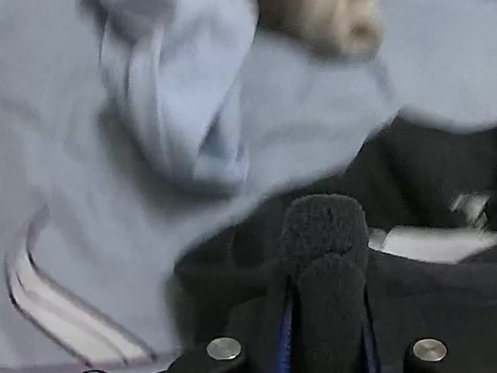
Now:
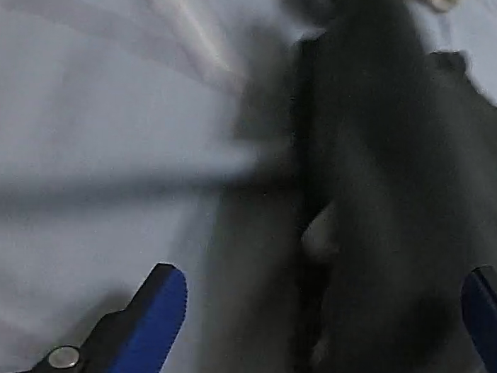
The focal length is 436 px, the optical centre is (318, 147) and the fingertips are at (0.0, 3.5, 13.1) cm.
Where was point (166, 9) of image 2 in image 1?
[30, 304]
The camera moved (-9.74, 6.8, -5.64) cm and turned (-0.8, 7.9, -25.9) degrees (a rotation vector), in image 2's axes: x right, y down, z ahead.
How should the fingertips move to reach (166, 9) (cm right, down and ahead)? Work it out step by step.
Same point in image 1: (30, 304)
Lens distortion: too large to triangulate
Depth by eye ~ 19.3 cm
Right of the camera ~ -7.3 cm
Down from the camera ~ -6.6 cm
From the fingertips = (right, down, depth) - fingertips = (-7.3, -6.6, 19.3) - (0.0, 3.5, 13.1) = (-7.3, -10.1, 6.2) cm
Between the fingers? no
